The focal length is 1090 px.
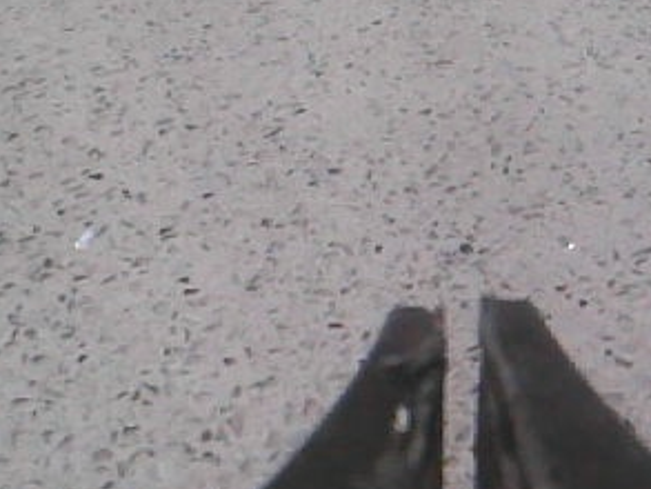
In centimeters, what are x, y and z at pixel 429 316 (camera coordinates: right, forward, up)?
(1.0, 10.7, -0.7)

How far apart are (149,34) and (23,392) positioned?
0.109 metres

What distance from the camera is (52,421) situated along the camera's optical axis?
178 millimetres

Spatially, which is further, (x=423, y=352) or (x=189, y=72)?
(x=189, y=72)

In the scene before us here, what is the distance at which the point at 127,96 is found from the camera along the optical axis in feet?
0.804

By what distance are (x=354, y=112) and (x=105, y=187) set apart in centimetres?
5.3

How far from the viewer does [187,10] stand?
273mm

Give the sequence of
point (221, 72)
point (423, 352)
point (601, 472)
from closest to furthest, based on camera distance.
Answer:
point (601, 472) < point (423, 352) < point (221, 72)

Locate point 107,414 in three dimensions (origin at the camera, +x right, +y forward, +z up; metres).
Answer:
(-0.033, 0.178, -0.026)

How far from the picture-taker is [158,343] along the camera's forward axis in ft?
0.618

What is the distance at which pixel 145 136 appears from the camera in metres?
0.233

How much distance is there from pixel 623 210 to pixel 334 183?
56 millimetres

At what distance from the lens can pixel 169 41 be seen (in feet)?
0.860

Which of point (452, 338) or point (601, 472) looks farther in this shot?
point (452, 338)

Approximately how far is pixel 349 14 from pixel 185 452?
13.0 centimetres

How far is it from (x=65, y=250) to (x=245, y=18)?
0.086 m

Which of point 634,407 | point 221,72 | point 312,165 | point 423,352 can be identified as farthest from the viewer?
point 221,72

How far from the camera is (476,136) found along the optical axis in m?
0.224

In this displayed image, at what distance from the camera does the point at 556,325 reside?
183mm

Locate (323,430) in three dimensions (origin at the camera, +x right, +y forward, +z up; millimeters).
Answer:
(0, 87, -14)

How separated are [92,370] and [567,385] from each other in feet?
0.358

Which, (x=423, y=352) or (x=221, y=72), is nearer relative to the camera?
(x=423, y=352)

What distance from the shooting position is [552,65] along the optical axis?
0.241 m
